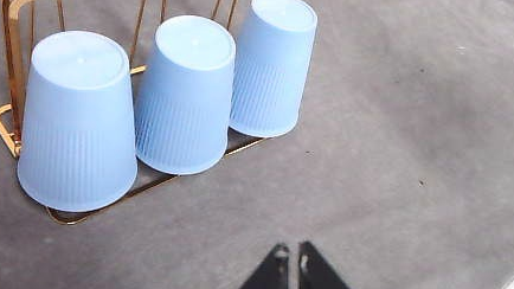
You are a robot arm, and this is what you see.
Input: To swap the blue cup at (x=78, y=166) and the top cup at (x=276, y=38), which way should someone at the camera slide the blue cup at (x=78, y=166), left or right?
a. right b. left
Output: a. right
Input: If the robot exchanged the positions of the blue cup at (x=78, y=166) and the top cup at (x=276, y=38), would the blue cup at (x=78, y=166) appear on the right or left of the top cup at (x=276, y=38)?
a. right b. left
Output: a. right
